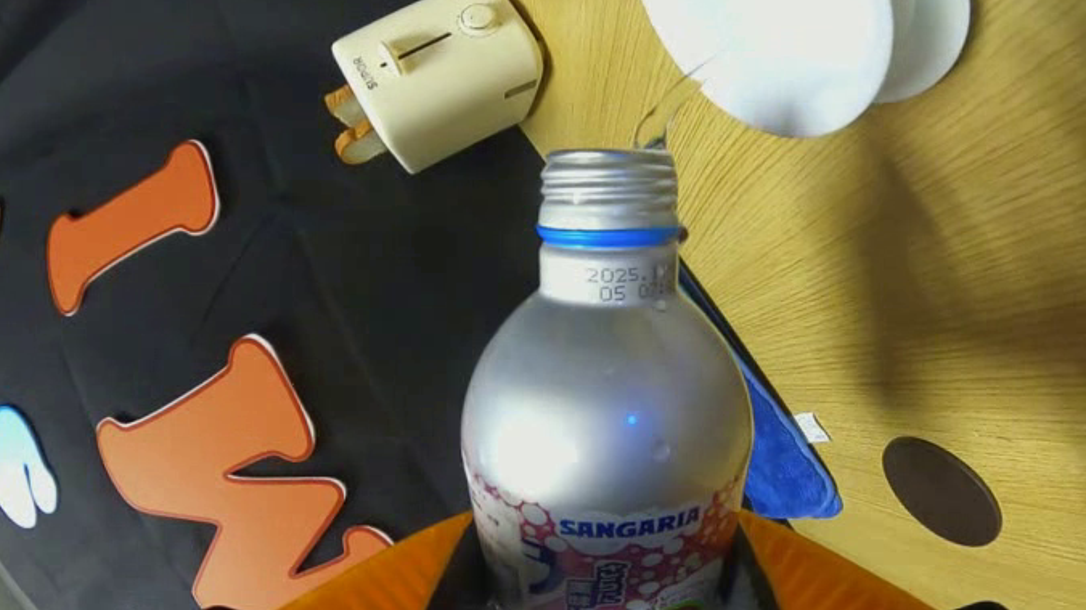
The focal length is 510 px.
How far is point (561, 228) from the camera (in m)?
0.088
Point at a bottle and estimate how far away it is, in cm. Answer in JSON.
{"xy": [604, 426], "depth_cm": 8.1}
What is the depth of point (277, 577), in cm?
40.7
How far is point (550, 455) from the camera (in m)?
0.082
